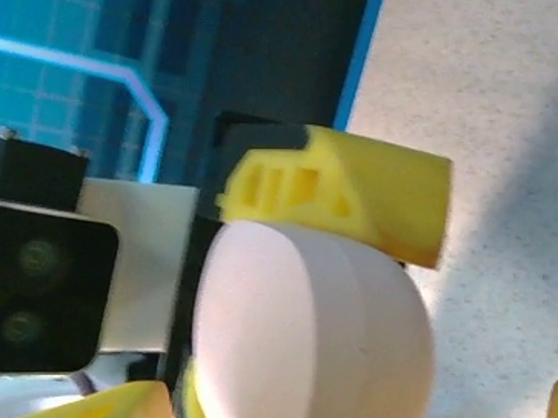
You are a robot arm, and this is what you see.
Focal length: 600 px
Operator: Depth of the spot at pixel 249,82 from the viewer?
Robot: 74.4 centimeters
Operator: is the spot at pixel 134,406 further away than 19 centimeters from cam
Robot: No
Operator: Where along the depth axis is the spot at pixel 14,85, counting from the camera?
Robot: 67.9 centimeters
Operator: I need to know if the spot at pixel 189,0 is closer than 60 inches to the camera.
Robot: Yes
